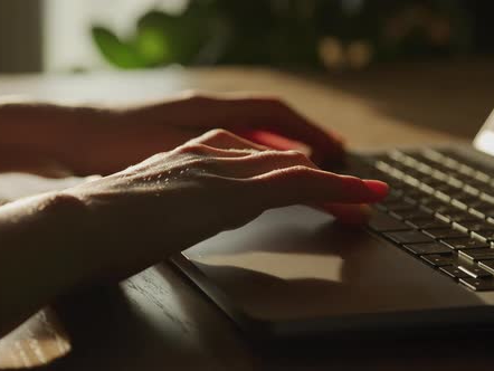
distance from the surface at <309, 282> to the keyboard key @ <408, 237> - 7.8 centimeters
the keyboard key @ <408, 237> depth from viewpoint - 65.1 centimeters
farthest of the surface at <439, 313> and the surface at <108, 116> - The surface at <108, 116>
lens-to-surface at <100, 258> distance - 57.2 centimeters
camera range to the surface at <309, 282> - 59.5 centimeters
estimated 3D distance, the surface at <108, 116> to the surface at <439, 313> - 29.8 centimeters
